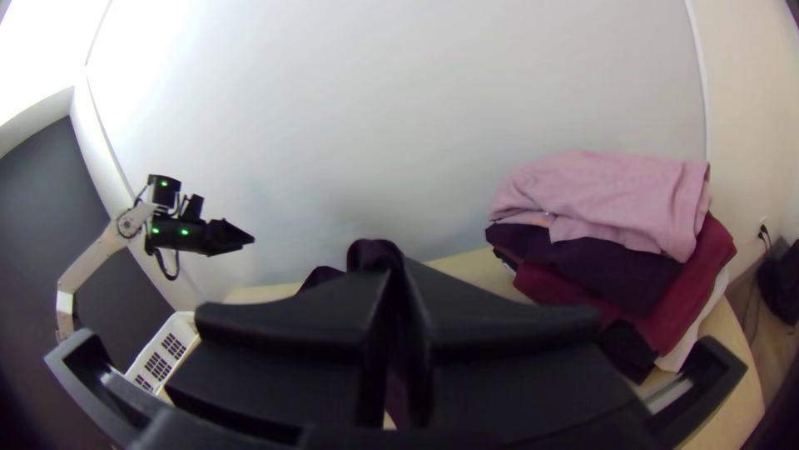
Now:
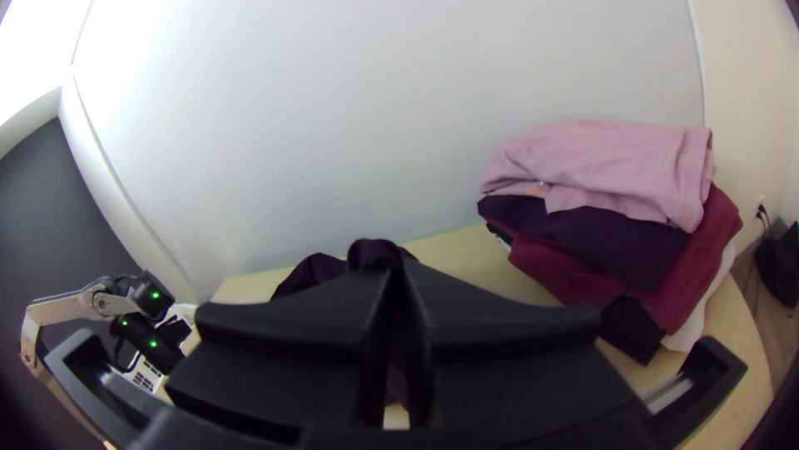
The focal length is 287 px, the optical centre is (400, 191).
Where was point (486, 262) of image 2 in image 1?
[492, 285]
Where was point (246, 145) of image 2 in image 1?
[261, 162]
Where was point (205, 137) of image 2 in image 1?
[219, 150]
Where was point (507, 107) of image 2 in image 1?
[516, 136]
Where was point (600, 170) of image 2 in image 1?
[602, 203]
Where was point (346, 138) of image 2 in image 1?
[360, 161]
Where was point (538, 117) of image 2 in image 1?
[545, 145]
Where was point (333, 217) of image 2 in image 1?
[343, 236]
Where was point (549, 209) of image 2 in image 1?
[553, 239]
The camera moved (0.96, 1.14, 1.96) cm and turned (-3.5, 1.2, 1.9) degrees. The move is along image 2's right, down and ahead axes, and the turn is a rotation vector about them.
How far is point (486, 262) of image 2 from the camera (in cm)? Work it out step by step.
Match in image 1: (492, 285)
Lens distortion: too large to triangulate
Depth ≈ 43.5 cm
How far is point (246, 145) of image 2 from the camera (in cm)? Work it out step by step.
Match in image 1: (261, 162)
Lens distortion: too large to triangulate
Depth ≈ 60.1 cm
